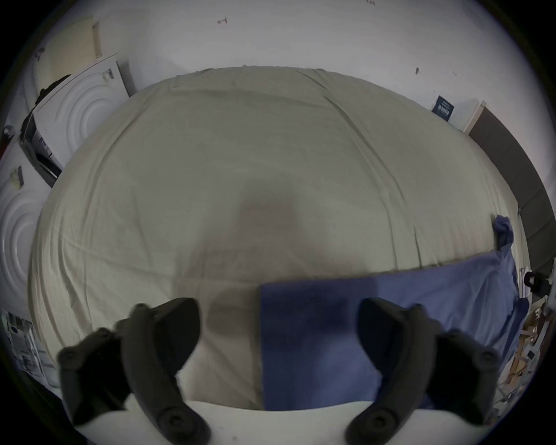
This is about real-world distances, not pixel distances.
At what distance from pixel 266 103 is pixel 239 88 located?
12.5cm

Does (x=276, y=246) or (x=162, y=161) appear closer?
(x=276, y=246)

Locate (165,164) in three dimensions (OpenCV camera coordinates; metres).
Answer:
(-0.138, -0.072, 0.163)

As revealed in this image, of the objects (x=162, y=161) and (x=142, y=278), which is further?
(x=162, y=161)

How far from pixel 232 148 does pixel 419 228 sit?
225 mm

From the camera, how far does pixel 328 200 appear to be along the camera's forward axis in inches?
5.64

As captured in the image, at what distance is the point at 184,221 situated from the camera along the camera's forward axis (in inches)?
5.14

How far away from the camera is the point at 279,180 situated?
5.97 inches

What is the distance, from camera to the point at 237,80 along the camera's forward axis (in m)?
0.321

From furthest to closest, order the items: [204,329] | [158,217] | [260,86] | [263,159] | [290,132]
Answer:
[260,86] → [290,132] → [263,159] → [158,217] → [204,329]

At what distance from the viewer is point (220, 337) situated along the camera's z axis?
93 mm

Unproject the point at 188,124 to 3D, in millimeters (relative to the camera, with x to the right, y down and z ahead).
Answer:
(-140, -154, 202)

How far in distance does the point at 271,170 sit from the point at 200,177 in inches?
2.87

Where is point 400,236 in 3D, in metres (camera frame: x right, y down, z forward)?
(0.116, 0.013, 0.129)

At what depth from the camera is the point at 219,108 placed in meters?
0.224

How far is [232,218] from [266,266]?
0.048 metres

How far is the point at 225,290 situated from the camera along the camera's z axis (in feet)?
0.355

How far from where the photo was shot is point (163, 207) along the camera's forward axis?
13.6 centimetres

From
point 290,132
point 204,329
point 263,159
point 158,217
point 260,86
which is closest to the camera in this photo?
point 204,329

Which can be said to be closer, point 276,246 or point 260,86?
point 276,246

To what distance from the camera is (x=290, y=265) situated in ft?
0.386

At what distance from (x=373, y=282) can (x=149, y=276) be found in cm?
18.5
